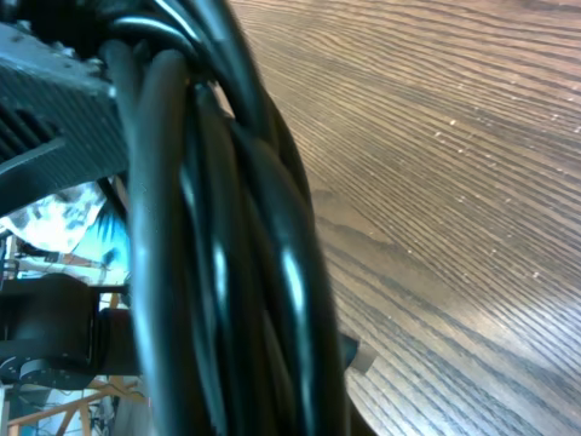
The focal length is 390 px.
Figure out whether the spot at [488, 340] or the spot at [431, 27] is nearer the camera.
The spot at [488, 340] is nearer the lens.
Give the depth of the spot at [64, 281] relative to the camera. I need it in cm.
Around 33.6 cm.
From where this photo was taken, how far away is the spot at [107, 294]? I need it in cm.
Looks like 37.5 cm.
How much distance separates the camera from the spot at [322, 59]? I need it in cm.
It's 34.8 cm away.
